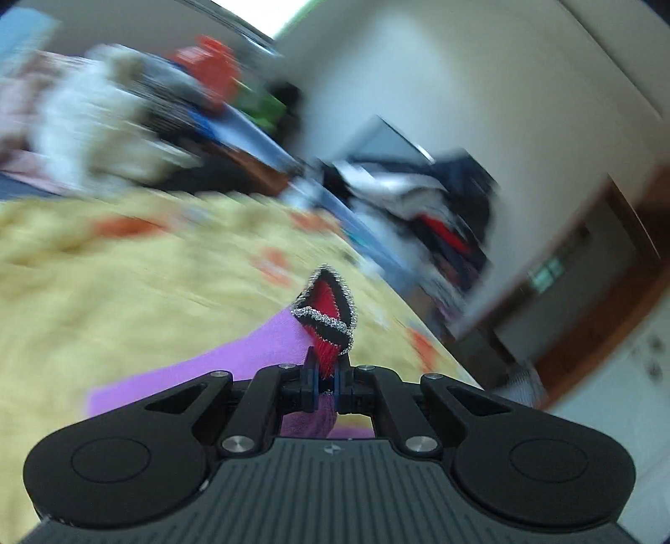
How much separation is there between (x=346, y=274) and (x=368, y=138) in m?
2.013

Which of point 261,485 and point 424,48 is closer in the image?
point 261,485

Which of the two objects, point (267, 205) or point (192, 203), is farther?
point (267, 205)

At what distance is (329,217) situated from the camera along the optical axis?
979 millimetres

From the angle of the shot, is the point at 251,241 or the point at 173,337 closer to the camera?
the point at 173,337

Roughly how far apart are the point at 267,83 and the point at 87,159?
7.294ft

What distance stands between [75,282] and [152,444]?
1.111 feet

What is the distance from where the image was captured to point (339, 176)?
2.008 m

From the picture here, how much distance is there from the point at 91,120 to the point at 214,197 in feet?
0.999

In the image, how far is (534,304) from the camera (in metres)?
3.414

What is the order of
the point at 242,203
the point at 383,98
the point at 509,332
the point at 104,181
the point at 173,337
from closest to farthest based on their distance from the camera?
the point at 173,337 → the point at 104,181 → the point at 242,203 → the point at 383,98 → the point at 509,332

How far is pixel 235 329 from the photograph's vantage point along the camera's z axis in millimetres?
406

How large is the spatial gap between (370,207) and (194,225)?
166.3cm

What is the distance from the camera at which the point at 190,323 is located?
360mm

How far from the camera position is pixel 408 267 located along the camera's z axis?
6.657ft

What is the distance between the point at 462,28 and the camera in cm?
183.6

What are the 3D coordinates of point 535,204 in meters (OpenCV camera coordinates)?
(1.587, -0.605, 2.025)

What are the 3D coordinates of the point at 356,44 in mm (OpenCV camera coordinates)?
(212, -2135, 2213)

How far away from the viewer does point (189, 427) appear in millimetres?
62

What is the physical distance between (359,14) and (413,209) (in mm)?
2052

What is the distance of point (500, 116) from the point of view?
1961 mm

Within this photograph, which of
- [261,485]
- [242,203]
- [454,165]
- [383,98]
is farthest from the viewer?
[383,98]

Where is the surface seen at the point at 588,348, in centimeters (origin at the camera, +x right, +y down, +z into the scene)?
(195.7, 50.5, 175.9)
